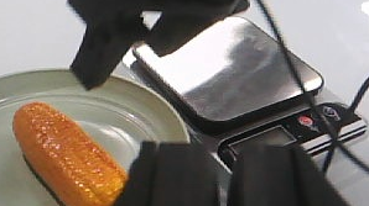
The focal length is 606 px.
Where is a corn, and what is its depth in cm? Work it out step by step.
Pixel: (69, 166)
Endpoints: (40, 182), (92, 138)
Size in the image = sqrt((92 - 40)^2 + (182 - 138)^2) = 68 px
Actual size: about 4.6 cm
Depth = focal length * actual size / size in the image = 606 * 4.6 / 68 = 41.0 cm
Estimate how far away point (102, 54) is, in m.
0.353
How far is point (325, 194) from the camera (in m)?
0.091
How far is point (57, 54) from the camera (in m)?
0.596
